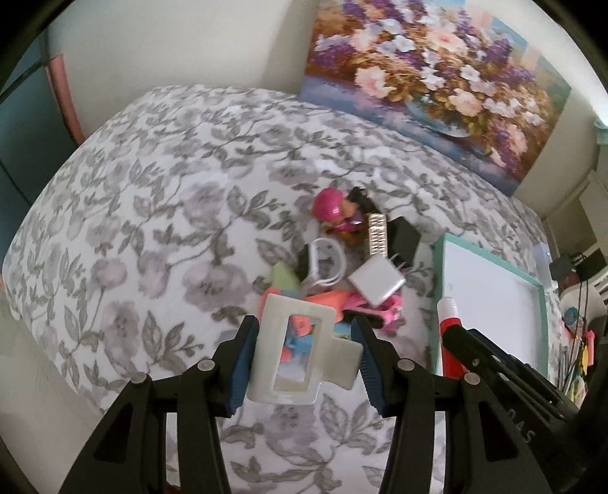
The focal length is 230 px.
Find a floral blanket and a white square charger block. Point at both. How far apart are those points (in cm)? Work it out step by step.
Floral blanket: pixel (140, 259), depth ≈ 23.3 cm
White square charger block: pixel (376, 280), depth ≈ 21.5 cm
Gap in the image plane ≈ 26.8 cm
Depth gap = 23.3 − 21.5 = 1.8 cm
Distance = √(gap in the image plane² + depth gap²) = √(26.8² + 1.8²) = 26.9 cm
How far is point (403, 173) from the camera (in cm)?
35.7
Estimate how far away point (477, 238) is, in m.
0.318
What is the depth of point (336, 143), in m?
0.371
